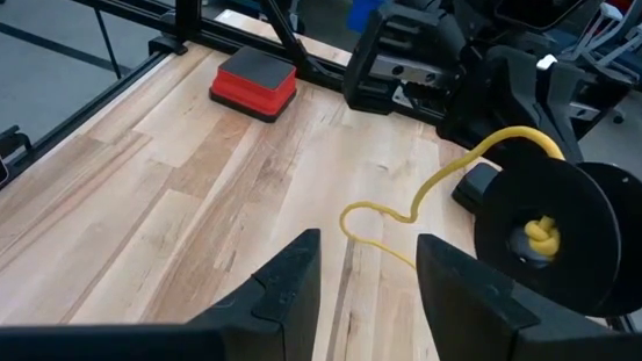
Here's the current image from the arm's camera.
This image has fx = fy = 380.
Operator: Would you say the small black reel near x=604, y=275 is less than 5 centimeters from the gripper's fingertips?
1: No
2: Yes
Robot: 1
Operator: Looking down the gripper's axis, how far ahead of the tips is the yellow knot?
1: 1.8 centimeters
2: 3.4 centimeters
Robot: 2
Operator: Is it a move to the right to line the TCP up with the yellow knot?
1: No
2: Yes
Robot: 2
